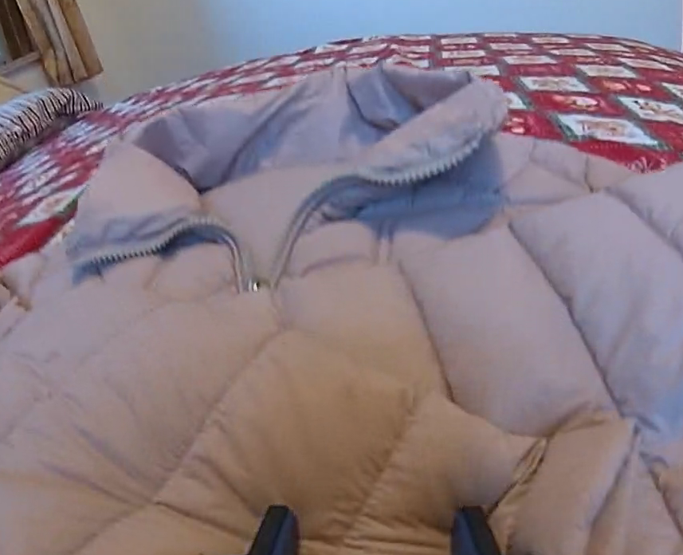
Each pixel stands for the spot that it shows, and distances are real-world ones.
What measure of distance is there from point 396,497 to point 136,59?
2100mm

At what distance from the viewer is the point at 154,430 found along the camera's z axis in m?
0.125

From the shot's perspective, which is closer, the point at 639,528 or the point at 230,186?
the point at 639,528

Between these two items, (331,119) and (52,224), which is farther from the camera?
(52,224)

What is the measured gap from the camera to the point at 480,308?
0.142 metres

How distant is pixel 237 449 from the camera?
0.114 meters

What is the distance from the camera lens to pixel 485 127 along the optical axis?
0.198m

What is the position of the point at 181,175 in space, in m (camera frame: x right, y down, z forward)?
(-0.100, -0.068, 0.296)

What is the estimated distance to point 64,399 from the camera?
0.139 m

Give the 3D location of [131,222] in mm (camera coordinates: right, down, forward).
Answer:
(-107, -33, 239)

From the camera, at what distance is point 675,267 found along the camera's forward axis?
128 millimetres

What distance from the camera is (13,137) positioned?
1.022 meters

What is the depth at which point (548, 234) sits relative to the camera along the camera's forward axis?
0.541 feet

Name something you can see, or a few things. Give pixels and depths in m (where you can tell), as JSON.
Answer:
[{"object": "metal zip", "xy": [250, 284]}, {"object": "puffy jacket", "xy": [465, 301], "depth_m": 0.146}]

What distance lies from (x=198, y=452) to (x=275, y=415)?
0.023 metres

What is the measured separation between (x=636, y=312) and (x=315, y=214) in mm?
146

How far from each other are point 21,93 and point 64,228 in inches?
55.14

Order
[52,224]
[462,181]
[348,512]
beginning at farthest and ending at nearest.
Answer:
[52,224] → [462,181] → [348,512]
